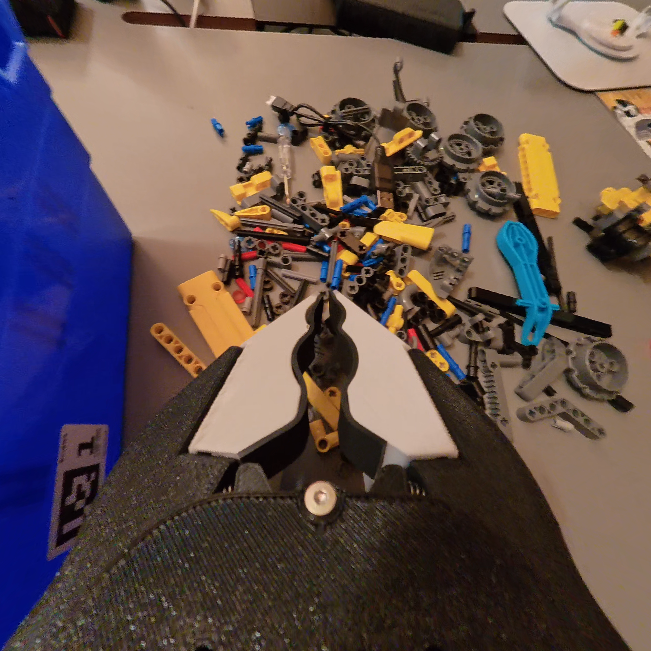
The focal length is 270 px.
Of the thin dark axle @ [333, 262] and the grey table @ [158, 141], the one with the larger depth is the grey table.
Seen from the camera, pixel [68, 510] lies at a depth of 9.4 centimetres.
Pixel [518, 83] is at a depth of 28.9 centimetres.
